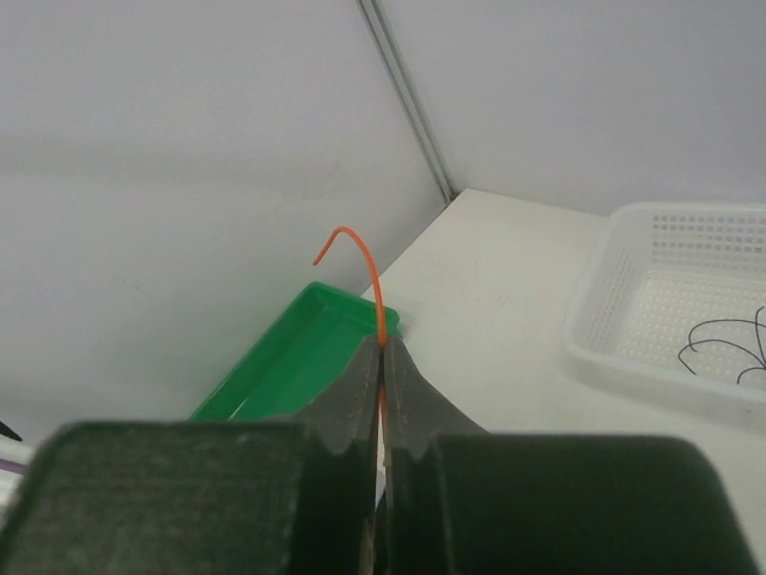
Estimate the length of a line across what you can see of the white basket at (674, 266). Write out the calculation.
True size ~ 26.5 cm
Edge pixels: (664, 204), (664, 404)
Size in the image = 404 - 204 = 200 px
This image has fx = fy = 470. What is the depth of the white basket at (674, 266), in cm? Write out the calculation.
Depth = focal length * true size / size in the image = 470 * 26.5 / 200 = 62.3 cm
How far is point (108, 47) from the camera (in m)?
0.602
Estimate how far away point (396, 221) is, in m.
1.008
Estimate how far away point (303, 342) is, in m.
0.910
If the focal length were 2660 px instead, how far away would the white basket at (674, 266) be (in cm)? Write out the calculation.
Depth = focal length * true size / size in the image = 2660 * 26.5 / 200 = 352.4 cm
